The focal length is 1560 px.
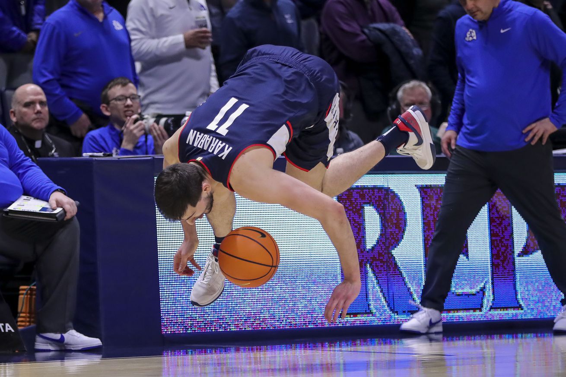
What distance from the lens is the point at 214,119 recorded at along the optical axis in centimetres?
890

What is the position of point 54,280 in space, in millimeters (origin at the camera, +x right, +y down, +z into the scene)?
(-1671, 670, 11391)

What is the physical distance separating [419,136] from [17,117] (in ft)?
12.5

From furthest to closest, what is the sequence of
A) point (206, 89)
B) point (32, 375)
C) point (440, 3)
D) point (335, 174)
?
1. point (440, 3)
2. point (206, 89)
3. point (335, 174)
4. point (32, 375)

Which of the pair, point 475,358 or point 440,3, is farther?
point 440,3

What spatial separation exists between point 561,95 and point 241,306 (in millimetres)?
2888

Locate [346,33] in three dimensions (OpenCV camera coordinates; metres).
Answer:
(0.69, -1.68, 16.84)

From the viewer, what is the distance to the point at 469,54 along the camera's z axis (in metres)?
12.0

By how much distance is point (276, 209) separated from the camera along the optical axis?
11.9 m

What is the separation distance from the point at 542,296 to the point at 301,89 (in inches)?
152

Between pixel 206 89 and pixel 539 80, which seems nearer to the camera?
pixel 539 80

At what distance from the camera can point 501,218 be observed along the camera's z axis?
12.6 meters

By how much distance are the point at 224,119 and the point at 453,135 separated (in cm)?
410

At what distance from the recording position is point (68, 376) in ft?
26.2

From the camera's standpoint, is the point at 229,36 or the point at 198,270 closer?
the point at 198,270

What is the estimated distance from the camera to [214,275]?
412 inches

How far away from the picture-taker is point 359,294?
12.2m

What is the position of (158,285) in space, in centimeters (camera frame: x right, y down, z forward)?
(-94, 73, 1169)

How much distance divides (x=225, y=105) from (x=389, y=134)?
7.60 ft

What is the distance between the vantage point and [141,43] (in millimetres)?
15031

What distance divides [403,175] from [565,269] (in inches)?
60.4

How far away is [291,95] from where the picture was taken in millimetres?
9461

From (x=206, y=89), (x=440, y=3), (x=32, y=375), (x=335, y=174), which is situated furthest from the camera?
(x=440, y=3)
